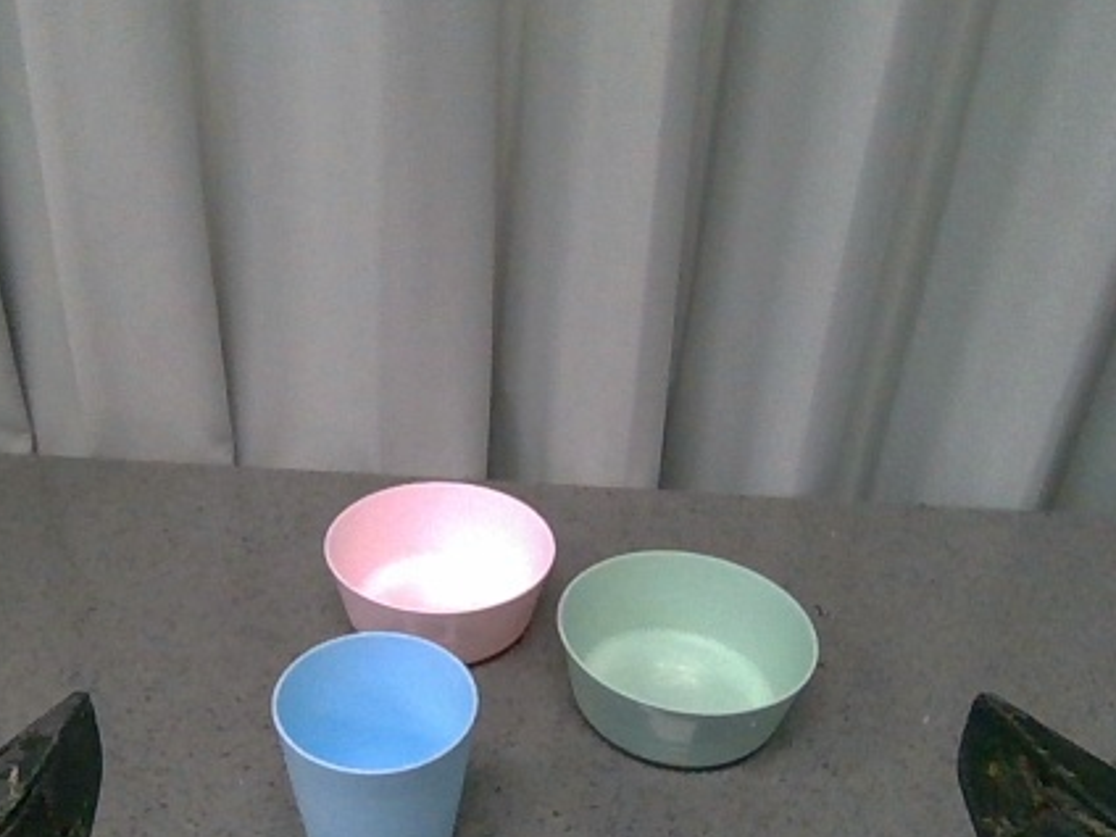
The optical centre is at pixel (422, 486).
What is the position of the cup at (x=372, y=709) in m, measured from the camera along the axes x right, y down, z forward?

[-0.021, 0.093, 0.437]

